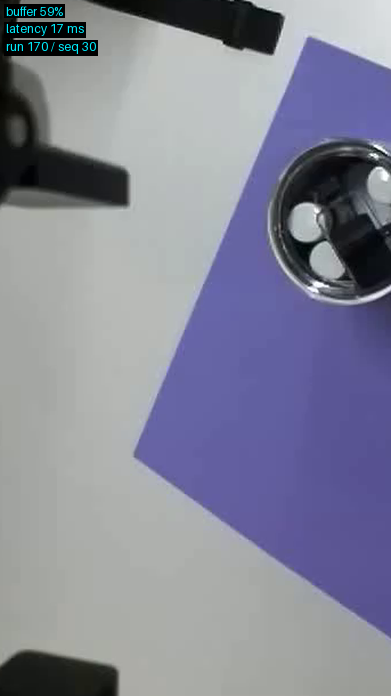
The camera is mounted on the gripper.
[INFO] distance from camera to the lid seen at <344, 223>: 17.1in
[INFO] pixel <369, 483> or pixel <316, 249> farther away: pixel <369, 483>
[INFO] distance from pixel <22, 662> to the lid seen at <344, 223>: 12.6in
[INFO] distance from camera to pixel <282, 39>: 20.6in
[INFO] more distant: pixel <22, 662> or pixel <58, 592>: pixel <58, 592>
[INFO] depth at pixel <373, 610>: 22.4in
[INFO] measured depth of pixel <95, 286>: 25.0in
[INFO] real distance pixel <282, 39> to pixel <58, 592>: 18.6in
